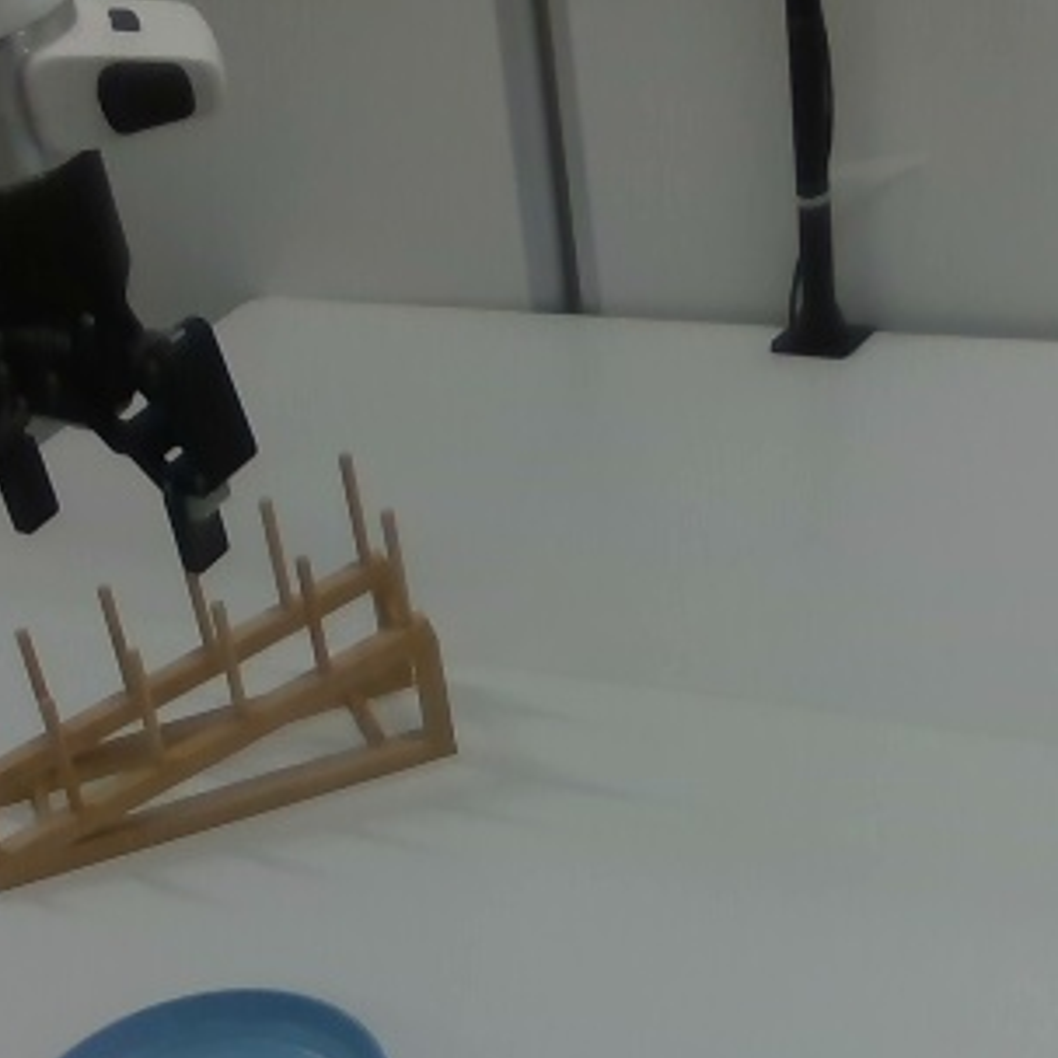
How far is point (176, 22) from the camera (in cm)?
74.5
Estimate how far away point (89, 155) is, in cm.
76.6
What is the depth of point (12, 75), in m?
0.706
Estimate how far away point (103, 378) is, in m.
0.789
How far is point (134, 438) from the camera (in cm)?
79.7
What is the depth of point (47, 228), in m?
0.746
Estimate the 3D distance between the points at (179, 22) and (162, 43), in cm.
2.3
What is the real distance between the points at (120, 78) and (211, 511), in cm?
16.8
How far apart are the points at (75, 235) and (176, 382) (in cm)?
6.2
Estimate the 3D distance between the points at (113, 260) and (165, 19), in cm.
8.6
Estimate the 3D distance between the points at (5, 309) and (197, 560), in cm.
12.4
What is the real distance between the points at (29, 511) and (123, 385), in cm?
10.7
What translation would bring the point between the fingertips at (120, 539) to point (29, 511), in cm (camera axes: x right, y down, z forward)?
-4.0, -1.3, 1.3
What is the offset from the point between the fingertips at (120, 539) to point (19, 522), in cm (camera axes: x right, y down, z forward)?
-4.4, -0.8, 1.0
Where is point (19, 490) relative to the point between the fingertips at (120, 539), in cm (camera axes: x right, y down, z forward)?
-4.3, -2.1, 0.5
